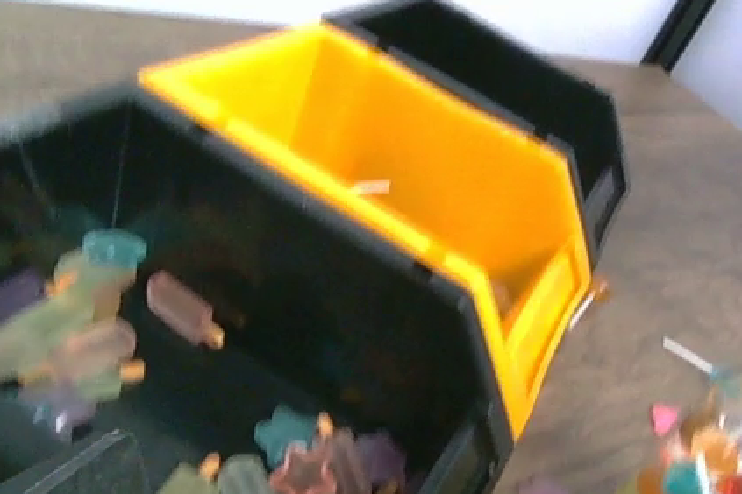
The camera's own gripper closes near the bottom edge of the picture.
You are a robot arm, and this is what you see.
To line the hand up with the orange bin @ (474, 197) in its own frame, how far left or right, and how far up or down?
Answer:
right by 0.006 m, down by 0.058 m
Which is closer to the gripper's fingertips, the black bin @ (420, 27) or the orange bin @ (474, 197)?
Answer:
orange bin
